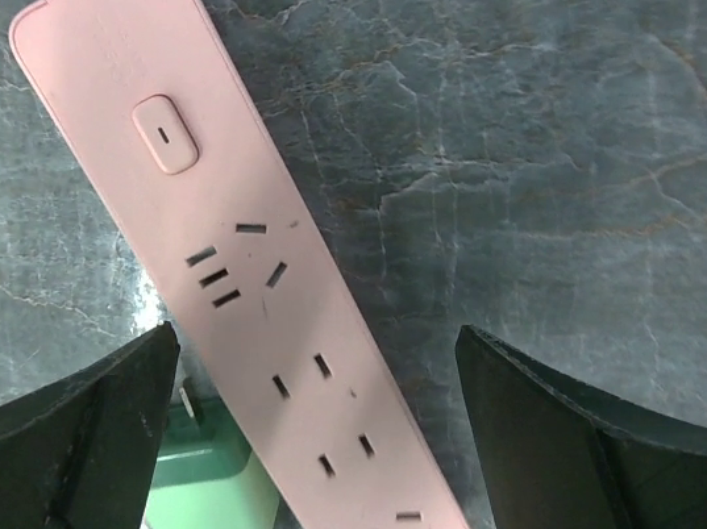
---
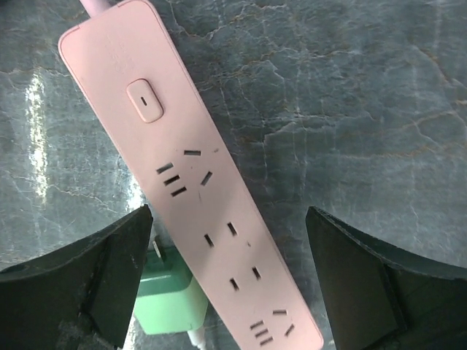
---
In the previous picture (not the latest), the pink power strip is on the left.
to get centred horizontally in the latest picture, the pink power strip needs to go right.
